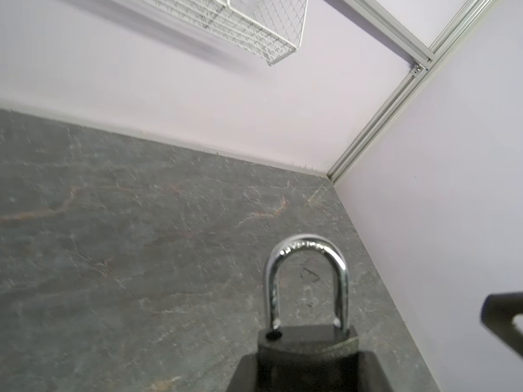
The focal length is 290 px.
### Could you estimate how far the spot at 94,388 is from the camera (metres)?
Roughly 0.326 m from the viewpoint.

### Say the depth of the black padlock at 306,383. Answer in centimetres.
About 8.3 cm from the camera.

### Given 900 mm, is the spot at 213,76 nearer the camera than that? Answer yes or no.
Yes.

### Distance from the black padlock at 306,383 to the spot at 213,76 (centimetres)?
That's roughly 58.1 cm.

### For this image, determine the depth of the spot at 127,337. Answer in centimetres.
About 36.8 cm from the camera.

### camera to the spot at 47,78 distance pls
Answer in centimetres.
Looks like 51.9 cm.

